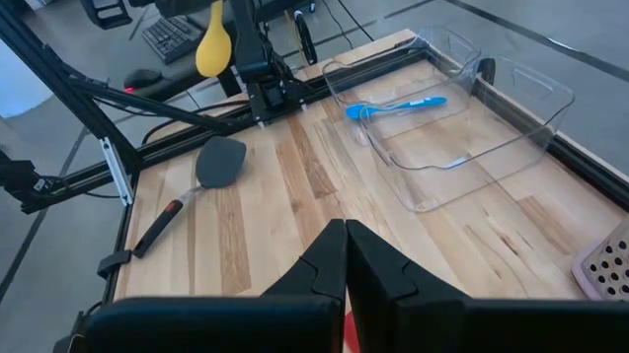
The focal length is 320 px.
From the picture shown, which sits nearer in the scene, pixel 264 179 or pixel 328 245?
pixel 328 245

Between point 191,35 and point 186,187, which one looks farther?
point 191,35

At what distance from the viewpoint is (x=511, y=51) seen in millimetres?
2201

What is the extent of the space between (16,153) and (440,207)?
3926mm

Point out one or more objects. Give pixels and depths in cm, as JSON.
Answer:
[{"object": "blue spoon", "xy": [412, 105], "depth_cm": 63.9}]

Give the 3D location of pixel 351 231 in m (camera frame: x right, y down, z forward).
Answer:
(0.010, 0.016, 0.092)

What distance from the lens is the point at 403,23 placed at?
2950mm

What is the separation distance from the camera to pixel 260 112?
75.1 cm

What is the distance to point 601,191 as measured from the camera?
41.9 centimetres

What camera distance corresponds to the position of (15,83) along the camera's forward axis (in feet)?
11.08

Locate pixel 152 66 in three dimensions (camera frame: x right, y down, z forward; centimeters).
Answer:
(-51.2, -34.8, 101.0)

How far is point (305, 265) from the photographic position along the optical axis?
70 millimetres

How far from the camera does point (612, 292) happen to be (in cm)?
30.7

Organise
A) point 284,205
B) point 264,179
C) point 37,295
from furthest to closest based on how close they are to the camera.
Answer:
point 37,295
point 264,179
point 284,205

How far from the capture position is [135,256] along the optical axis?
568mm

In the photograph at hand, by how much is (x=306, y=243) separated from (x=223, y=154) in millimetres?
279

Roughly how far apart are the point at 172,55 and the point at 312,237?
32.80 inches

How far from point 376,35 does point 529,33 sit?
1185 mm
